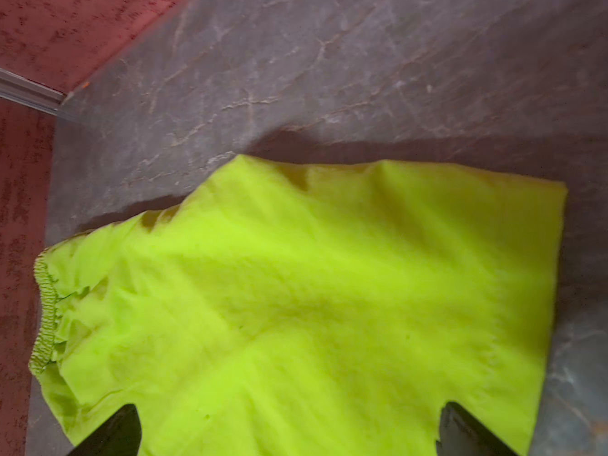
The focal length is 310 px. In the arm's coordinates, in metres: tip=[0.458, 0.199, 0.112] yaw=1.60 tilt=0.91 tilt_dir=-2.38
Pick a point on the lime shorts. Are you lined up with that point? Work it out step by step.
Lime shorts: pixel (302, 315)
Spot straight below the gripper: (388, 374)
Gap right in the picture ~ -0.051 m
Gap up in the picture ~ 0.027 m
Picture right, in the arm's axes = (cos(yaw), sin(yaw)) = (cos(1.60), sin(1.60)) = (-0.029, 1.000)
Picture up, in the arm's axes = (-sin(yaw), cos(yaw)) = (-1.000, -0.029)
Move = gap right * picture right + gap up * picture up = -0.051 * (-0.029, 1.000) + 0.027 * (-1.000, -0.029) = (-0.026, -0.052) m
Target = tip + move = (0.458, 0.199) + (-0.026, -0.052) = (0.432, 0.147) m
Length of the move = sqrt((-0.026)**2 + (-0.052)**2) = 0.058 m
Lined up (within 0.02 m)? 0.058 >= 0.02, so no
